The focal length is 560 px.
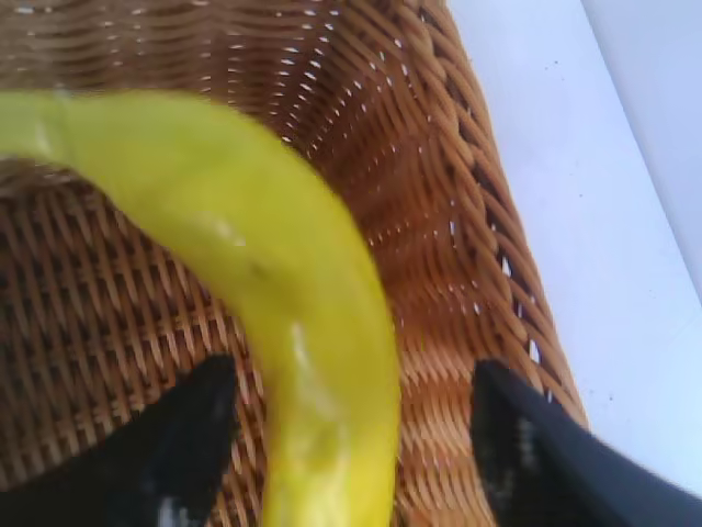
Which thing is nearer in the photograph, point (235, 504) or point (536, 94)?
point (235, 504)

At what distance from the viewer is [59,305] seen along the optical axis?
0.174 m

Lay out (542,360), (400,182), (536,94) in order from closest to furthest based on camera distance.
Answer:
(542,360)
(400,182)
(536,94)

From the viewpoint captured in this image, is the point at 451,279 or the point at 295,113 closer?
the point at 451,279

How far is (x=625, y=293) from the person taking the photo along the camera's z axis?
0.245m

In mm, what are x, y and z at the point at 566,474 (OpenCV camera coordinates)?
(29, 31, 78)

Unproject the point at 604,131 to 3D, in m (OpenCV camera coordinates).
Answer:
(0.111, -0.053, 0.252)

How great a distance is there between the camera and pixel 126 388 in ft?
0.579

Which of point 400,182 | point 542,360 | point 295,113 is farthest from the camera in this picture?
point 295,113

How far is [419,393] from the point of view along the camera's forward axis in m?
0.186

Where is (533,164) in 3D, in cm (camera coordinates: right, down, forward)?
(7.5, -3.7, 23.7)

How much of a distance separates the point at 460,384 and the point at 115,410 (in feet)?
0.346

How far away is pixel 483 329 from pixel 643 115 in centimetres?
16.7

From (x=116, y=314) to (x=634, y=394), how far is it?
0.681ft

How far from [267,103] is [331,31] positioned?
0.040 m

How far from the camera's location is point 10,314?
0.558 feet

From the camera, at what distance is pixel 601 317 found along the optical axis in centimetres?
24.0

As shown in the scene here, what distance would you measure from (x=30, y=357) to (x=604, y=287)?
0.217 m

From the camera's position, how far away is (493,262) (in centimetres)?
14.7

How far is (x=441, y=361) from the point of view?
0.174 meters

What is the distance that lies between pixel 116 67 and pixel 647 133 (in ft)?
0.737

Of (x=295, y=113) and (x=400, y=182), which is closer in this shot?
(x=400, y=182)

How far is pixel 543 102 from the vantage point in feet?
0.797
